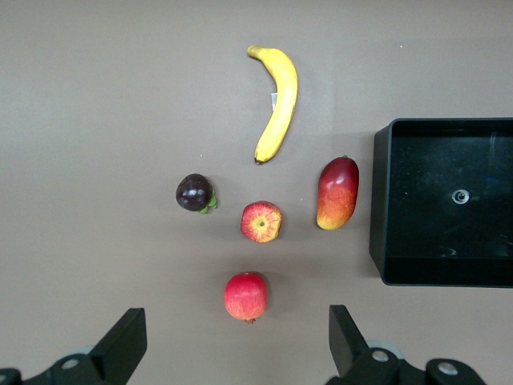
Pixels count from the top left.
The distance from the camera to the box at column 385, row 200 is 422 millimeters.
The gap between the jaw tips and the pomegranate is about 355 millimeters.
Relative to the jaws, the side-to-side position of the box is 182 millimeters to the right.
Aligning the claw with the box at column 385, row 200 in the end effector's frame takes 182 millimeters to the right and 33 millimeters up.
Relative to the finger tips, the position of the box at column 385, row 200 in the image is higher.
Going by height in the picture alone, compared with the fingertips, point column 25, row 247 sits higher.
